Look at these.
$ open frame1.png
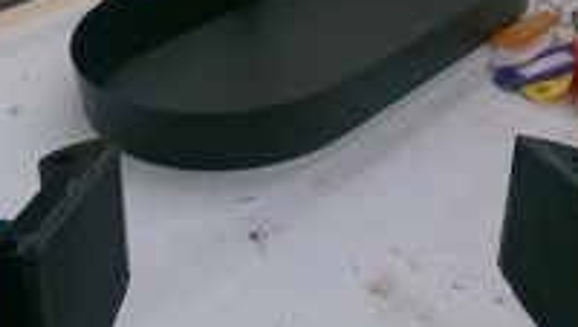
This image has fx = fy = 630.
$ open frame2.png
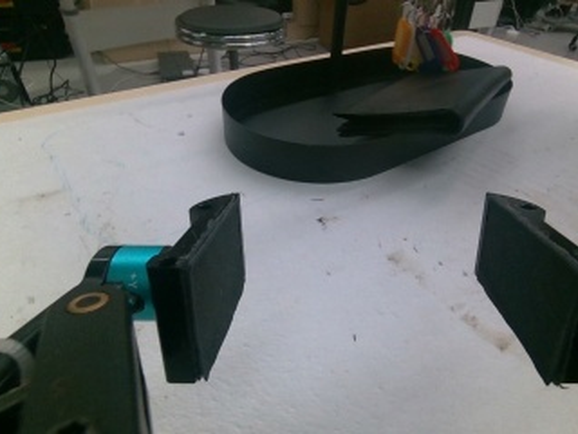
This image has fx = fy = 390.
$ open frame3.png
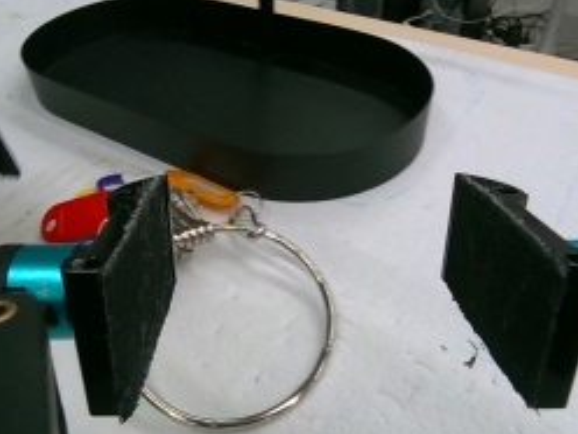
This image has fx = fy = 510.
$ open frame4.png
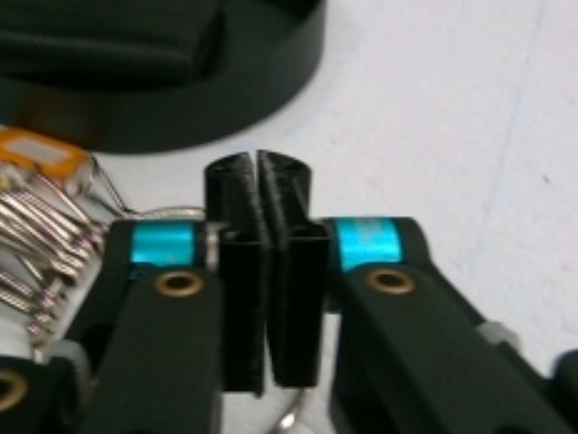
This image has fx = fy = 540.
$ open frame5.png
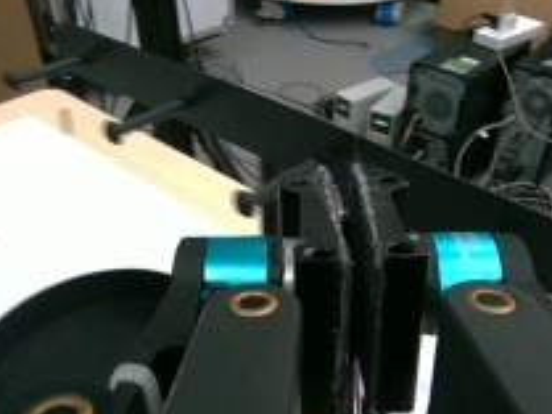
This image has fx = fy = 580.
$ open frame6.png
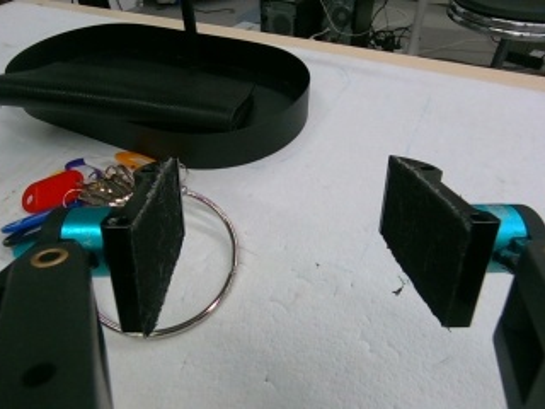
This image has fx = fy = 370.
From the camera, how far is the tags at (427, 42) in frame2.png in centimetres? 38.9cm
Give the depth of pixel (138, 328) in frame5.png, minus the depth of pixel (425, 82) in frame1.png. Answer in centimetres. 5.3cm
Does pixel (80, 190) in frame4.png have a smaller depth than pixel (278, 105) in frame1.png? yes
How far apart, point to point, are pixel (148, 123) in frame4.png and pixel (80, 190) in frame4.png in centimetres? 3.5cm
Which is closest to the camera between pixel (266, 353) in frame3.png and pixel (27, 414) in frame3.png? pixel (27, 414) in frame3.png
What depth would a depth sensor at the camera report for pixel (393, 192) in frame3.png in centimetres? 26.9cm
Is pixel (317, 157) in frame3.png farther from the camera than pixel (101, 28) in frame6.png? no
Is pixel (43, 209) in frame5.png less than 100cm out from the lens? yes
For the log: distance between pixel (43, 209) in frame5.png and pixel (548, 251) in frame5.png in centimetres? 42.9cm
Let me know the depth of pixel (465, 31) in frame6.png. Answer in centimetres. 207.4cm
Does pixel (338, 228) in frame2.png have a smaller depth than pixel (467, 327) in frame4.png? no
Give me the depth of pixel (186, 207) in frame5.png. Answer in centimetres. 49.0cm
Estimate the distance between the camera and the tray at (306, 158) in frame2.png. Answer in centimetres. 26.2cm
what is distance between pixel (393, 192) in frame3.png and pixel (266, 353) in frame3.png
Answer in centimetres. 11.7cm
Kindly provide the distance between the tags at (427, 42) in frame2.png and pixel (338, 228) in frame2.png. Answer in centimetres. 26.5cm
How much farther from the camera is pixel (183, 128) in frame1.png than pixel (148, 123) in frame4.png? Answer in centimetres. 6.2cm
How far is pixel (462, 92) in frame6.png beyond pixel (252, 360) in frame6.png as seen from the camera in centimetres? 16.4cm
